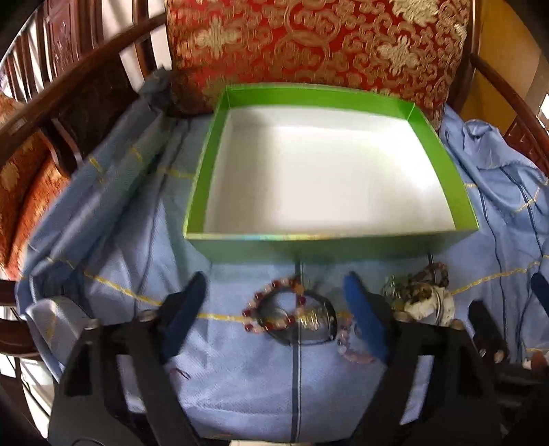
Of the surface at [366, 66] and the green box @ [329, 245], the camera is closer to the green box @ [329, 245].
From where the picture was taken, the surface at [206, 118] is about 300 mm away.
From the look of it, the surface at [266, 206] is 232 mm from the camera.
Seen from the camera, the surface at [274, 390] lies at a depth of 142 mm.
From the lens, the surface at [258, 77] is about 229 mm away.
From the viewpoint of this photo, the surface at [160, 249] is 204 mm away.
From the green box @ [329, 245] to the surface at [274, 390] it is 141 mm.
